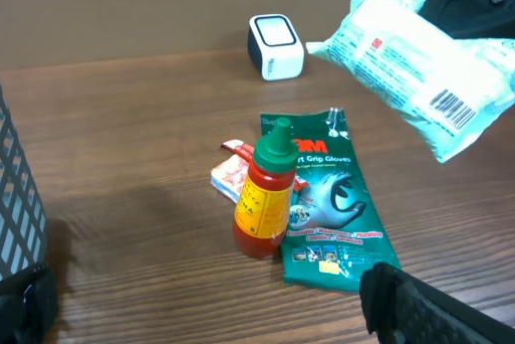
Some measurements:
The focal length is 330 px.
The printed barcode within 100 millimeters of the fingers' ends?
[A] No
[B] Yes
A

The green lid within 300 millimeters of the fingers' ends?
[A] Yes
[B] No
A

How far does the sauce bottle sit to either side of the jaws?
[A] right: 48 millimeters
[B] left: 48 millimeters
A

Left/right offset of the packet at (x=336, y=242) with respect to the end effector?
[A] right: 144 millimeters
[B] left: 144 millimeters
A

How far ahead of your fingertips is the sauce bottle, counting only the way the gripper faces?
[A] 437 millimeters
[B] 199 millimeters
B

Depth of the packet at (x=336, y=242) from the viewer?
[A] 255 millimeters
[B] 115 millimeters
[C] 380 millimeters
[D] 171 millimeters
C

